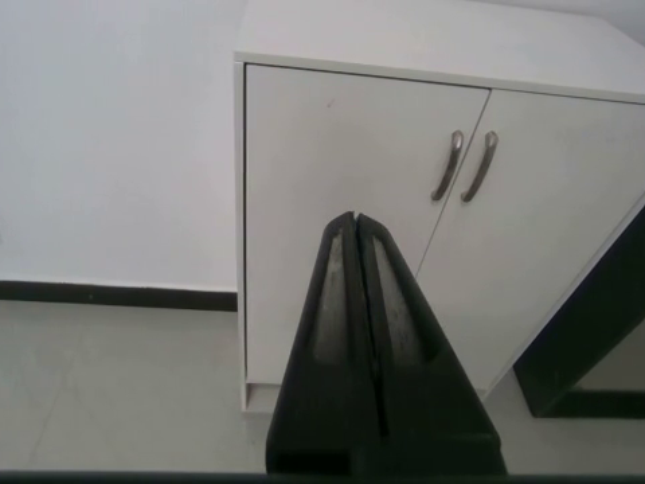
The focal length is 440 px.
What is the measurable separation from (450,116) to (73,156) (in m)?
0.481

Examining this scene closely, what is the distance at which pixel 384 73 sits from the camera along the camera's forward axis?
29.7cm

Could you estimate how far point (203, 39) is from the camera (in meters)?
0.474

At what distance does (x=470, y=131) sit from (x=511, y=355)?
0.357 metres

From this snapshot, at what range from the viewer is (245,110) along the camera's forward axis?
1.019 ft

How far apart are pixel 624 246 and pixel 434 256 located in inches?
11.47

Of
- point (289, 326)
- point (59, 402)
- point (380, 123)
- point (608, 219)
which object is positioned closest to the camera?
point (380, 123)

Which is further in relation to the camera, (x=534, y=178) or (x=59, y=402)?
(x=59, y=402)

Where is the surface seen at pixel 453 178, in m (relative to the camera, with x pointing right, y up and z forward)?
(0.108, 0.053, 0.365)

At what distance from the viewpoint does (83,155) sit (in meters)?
0.565

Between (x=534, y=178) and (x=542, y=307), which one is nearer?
(x=534, y=178)

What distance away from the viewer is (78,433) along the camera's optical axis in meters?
0.619

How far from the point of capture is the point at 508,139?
1.123 feet

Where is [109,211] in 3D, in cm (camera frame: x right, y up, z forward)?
(-30.4, 4.3, 62.9)

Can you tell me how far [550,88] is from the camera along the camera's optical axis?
31.6 cm

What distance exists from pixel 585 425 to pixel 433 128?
65.6cm

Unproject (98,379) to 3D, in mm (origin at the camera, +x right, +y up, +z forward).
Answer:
(-346, -213, 675)

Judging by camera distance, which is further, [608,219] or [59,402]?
[59,402]

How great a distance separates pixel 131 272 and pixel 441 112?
0.578 meters

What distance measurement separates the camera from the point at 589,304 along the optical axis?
60.0cm

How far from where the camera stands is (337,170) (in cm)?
34.9

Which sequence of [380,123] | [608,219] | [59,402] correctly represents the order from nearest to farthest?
[380,123], [608,219], [59,402]

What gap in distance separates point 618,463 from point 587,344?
0.832ft
